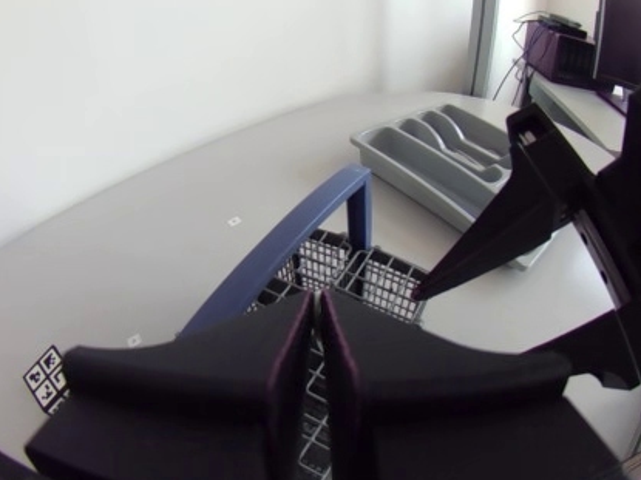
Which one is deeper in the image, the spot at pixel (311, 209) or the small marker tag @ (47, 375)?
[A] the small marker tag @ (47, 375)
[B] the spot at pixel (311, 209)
A
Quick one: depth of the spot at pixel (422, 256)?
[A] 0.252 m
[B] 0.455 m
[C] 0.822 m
B
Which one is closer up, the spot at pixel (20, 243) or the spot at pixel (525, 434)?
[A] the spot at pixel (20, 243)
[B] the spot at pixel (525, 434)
B
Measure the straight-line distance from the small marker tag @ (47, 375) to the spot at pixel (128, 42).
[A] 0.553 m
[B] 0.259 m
A
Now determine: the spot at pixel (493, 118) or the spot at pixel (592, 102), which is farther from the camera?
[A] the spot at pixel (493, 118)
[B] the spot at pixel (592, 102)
B
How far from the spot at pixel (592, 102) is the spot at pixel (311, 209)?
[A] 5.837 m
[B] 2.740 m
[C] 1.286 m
C
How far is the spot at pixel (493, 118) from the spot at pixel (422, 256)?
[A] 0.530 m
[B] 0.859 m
A
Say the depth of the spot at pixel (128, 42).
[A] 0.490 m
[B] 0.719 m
A
